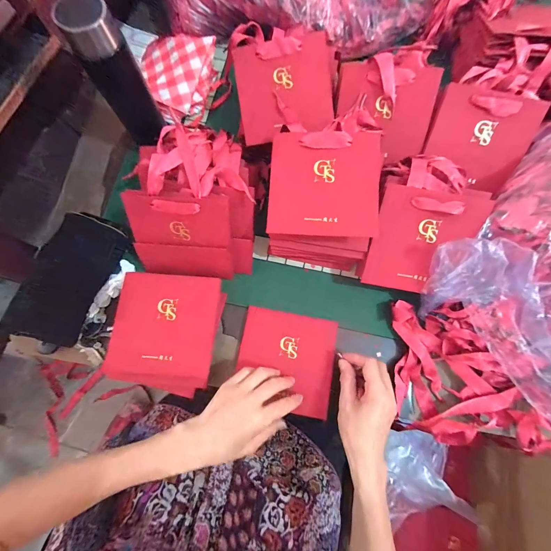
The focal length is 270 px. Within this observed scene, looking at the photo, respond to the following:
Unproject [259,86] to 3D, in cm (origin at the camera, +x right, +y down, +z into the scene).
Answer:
(-2.4, -28.6, 40.9)

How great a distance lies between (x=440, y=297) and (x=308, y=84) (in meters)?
0.368

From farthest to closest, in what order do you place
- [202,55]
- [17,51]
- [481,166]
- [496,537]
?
[496,537] > [202,55] > [481,166] > [17,51]

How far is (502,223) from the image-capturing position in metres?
0.347

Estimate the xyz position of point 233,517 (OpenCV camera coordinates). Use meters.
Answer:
(-0.057, 0.332, 0.371)

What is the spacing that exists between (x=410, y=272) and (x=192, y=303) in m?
0.318

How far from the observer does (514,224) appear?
34.1 cm

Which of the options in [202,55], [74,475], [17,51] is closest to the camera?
[74,475]

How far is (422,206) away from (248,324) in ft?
0.963

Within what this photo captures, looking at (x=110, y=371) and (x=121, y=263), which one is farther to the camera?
(x=121, y=263)

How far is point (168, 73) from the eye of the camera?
48.3 centimetres

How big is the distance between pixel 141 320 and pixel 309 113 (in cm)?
39.0

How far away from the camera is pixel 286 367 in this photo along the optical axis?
401 mm

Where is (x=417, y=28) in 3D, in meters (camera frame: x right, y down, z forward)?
(0.279, -0.487, 0.532)

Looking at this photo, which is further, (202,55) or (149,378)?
(202,55)

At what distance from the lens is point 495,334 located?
33.5 centimetres

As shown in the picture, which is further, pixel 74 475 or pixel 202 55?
pixel 202 55

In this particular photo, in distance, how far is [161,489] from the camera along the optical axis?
0.366 m

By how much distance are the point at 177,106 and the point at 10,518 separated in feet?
1.929

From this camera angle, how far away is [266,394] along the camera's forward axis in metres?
0.343

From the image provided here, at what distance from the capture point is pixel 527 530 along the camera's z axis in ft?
1.757

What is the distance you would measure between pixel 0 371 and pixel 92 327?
65.3 cm

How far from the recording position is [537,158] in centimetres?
37.8
